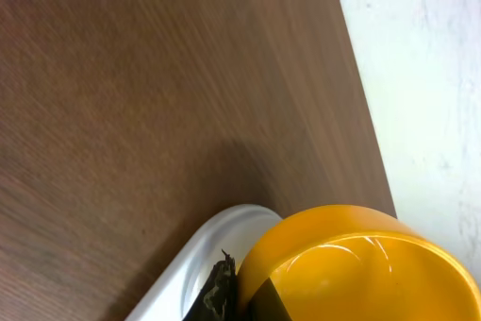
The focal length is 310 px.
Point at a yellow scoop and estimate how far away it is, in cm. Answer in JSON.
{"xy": [370, 283], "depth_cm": 10.2}
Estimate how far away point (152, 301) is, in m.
0.23
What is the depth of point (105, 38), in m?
0.20
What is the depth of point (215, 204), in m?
0.29
